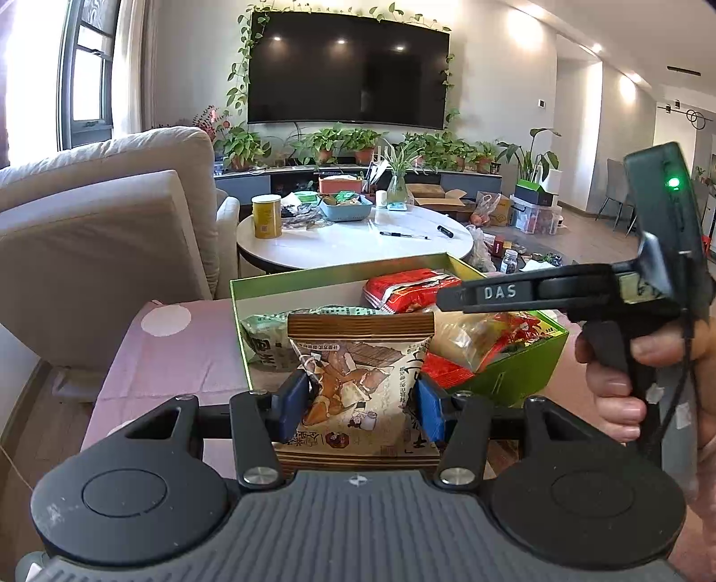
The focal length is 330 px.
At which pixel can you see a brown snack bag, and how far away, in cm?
(358,381), 14.3 cm

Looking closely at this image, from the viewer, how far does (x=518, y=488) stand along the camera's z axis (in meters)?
0.052

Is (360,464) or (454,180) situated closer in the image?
(360,464)

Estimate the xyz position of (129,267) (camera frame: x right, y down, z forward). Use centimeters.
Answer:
(-35.3, -5.2, 43.1)

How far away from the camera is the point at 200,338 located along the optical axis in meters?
0.343

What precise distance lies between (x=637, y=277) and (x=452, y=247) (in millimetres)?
812

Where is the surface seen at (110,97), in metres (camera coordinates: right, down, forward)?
(-1.532, -1.262, 1.359)

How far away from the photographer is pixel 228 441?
0.755ft

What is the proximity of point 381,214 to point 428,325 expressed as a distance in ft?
3.417

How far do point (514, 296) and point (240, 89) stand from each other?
2452mm

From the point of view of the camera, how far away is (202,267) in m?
0.585

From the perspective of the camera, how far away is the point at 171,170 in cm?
40.3

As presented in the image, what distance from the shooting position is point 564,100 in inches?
111.93

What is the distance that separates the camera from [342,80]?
6.764 ft

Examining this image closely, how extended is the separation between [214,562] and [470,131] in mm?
3092

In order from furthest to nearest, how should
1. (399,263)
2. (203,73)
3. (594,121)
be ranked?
(594,121)
(203,73)
(399,263)

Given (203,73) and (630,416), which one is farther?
(203,73)

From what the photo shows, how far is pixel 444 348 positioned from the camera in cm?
24.0
